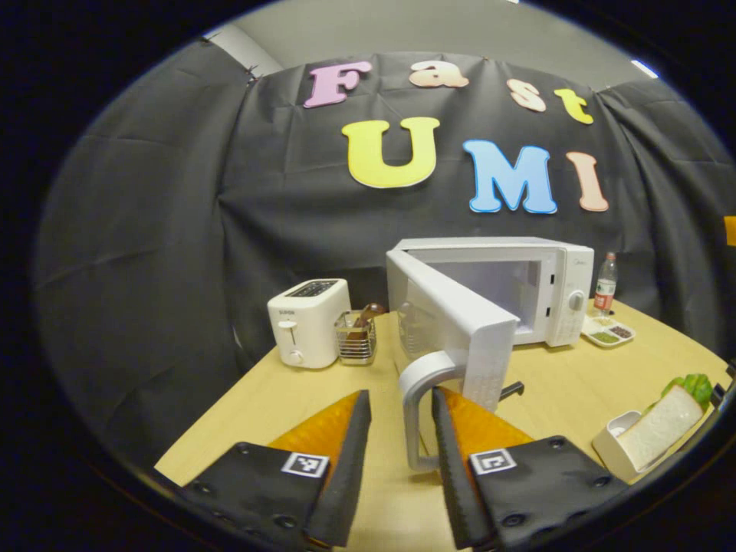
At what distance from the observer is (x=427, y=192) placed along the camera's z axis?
762 millimetres

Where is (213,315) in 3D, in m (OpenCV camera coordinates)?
(-0.558, 0.153, 0.745)

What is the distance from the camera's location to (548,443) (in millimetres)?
52

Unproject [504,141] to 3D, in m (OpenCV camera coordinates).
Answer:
(0.488, -0.586, 0.687)

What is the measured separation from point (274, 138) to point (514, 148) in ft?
3.03

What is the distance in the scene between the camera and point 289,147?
2.546 ft

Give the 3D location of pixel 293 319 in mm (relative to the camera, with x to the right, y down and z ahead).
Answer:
(-157, 100, 487)

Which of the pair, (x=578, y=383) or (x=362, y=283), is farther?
(x=362, y=283)

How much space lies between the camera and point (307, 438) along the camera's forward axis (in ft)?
0.32

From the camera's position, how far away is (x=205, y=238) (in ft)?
2.39

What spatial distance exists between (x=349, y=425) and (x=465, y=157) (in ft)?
2.97

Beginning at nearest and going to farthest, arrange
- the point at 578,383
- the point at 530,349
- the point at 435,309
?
the point at 435,309 → the point at 578,383 → the point at 530,349

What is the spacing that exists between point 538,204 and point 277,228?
3.148ft

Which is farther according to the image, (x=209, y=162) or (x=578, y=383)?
(x=209, y=162)

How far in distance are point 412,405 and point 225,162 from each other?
108.7 centimetres

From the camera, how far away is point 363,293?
844 mm

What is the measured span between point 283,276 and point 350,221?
0.33 m

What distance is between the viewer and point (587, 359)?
352 mm

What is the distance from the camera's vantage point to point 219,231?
793mm

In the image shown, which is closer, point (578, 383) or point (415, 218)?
point (578, 383)

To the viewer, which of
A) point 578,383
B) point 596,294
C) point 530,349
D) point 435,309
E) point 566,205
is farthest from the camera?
point 566,205

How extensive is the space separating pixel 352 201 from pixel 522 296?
0.61 meters

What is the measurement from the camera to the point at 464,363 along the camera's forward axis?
12.0 centimetres
